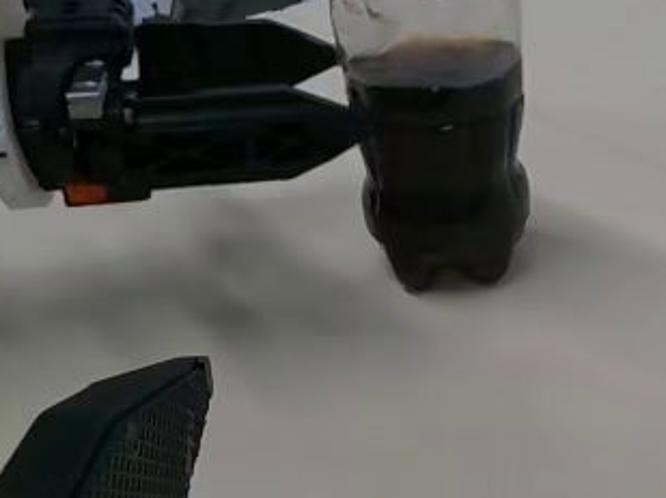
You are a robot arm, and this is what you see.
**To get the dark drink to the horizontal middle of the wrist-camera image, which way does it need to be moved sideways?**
left

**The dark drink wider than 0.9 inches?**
yes

